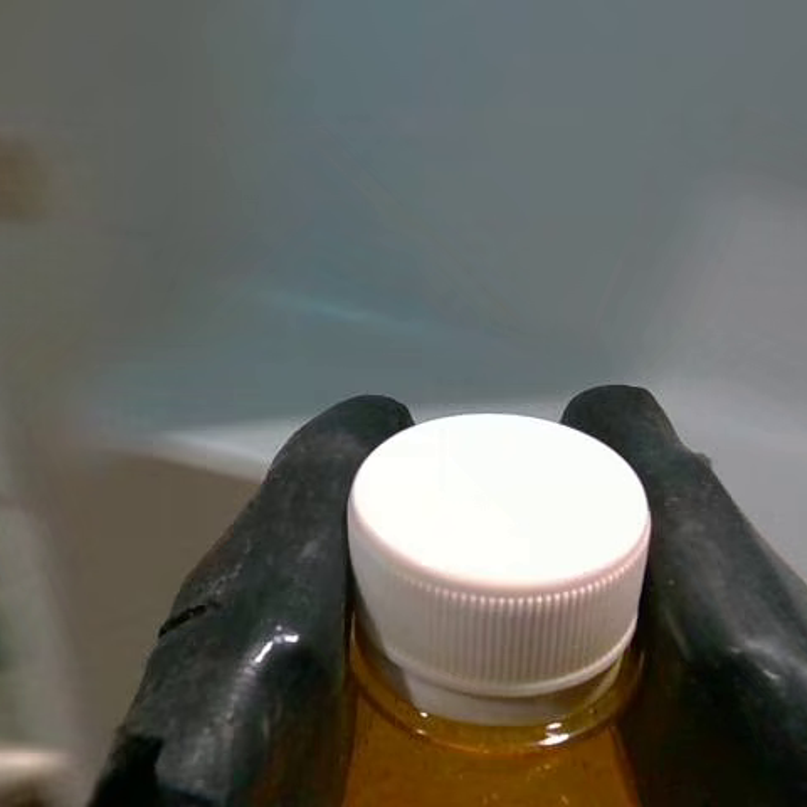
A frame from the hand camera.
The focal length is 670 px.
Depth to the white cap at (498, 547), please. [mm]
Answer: Around 58 millimeters
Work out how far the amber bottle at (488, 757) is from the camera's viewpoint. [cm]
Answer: Around 6.0 centimeters
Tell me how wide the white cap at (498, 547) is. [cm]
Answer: Around 2.6 centimeters
